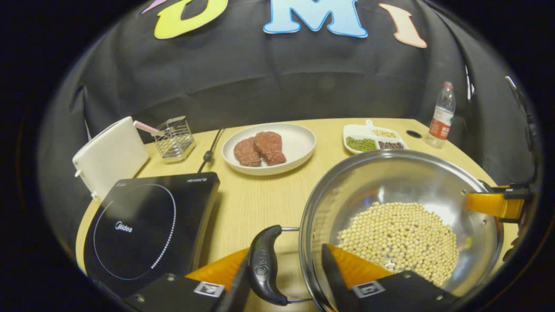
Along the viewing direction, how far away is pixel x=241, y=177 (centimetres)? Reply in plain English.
The distance from the camera to pixel x=241, y=177 is 32.6 cm.
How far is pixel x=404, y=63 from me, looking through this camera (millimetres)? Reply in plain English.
Pixel x=404, y=63 lies at roughly 428 mm from the camera.
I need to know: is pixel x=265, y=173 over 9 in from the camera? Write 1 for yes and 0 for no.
1
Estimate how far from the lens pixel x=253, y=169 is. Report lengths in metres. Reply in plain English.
Looking through the camera, pixel x=253, y=169 is about 0.300 m away.
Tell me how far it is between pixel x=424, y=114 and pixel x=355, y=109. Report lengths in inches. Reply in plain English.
The distance of pixel x=424, y=114 from pixel x=355, y=109 is about 15.5 in.
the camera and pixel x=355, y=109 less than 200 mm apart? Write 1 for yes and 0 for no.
0
